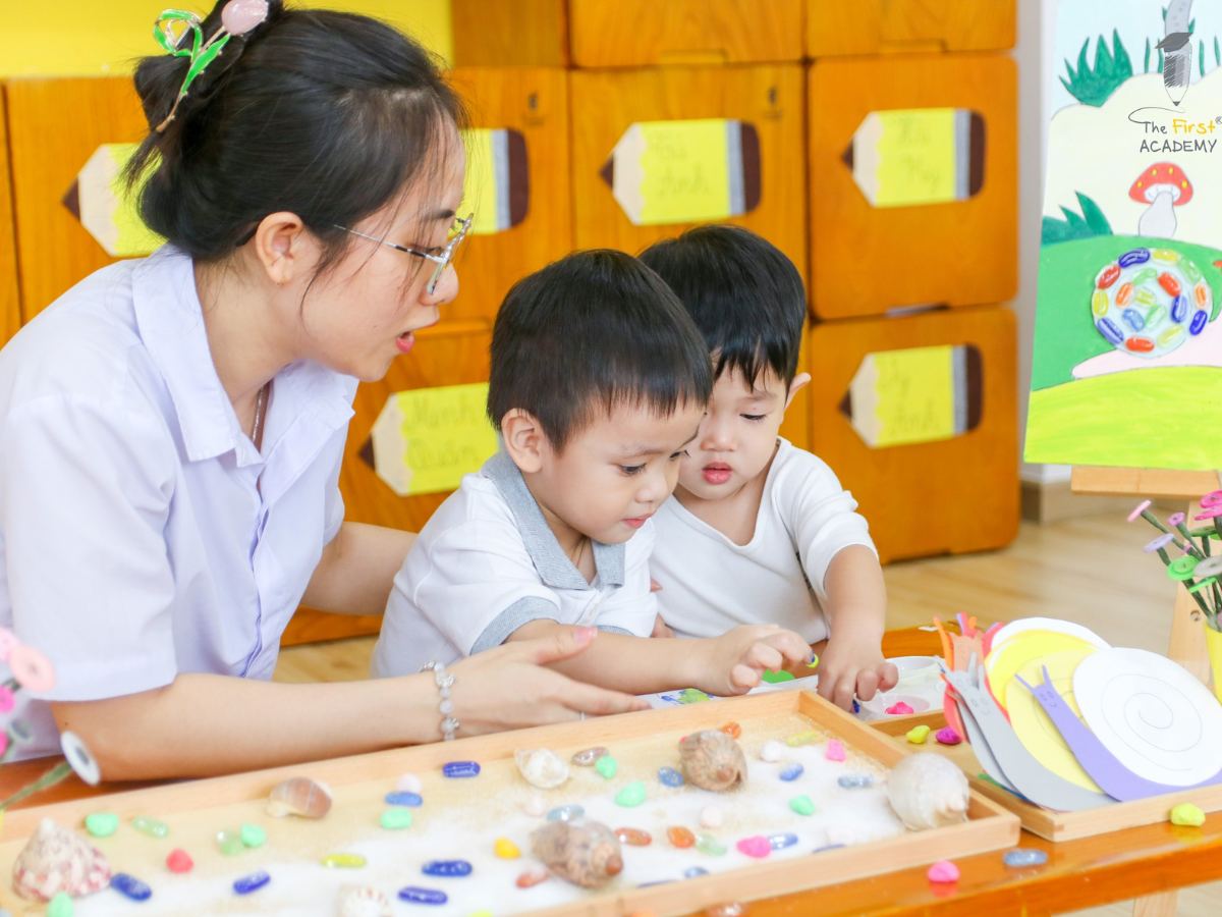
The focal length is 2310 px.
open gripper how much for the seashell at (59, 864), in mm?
about 62mm
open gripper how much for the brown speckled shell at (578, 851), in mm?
about 40mm
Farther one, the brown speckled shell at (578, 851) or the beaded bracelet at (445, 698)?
the beaded bracelet
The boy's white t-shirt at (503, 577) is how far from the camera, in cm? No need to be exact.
about 195cm
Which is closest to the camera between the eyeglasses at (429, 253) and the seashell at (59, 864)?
the seashell
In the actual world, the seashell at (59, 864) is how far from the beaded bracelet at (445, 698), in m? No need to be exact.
about 0.34m
